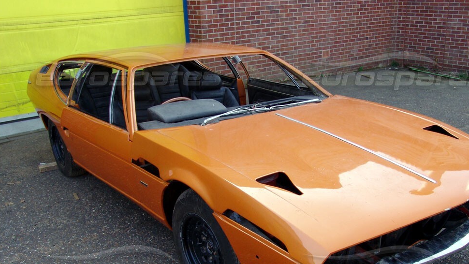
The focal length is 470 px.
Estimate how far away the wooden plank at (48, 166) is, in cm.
510.5
